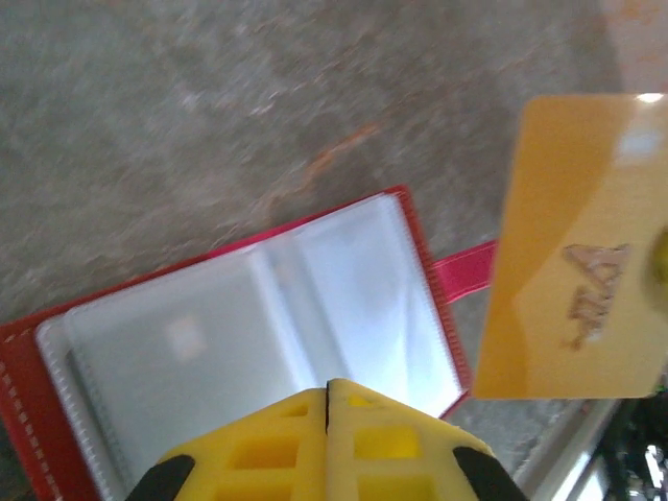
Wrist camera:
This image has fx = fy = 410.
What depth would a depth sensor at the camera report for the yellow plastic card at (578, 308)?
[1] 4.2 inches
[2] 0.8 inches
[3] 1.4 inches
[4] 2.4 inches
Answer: [1] 4.2 inches
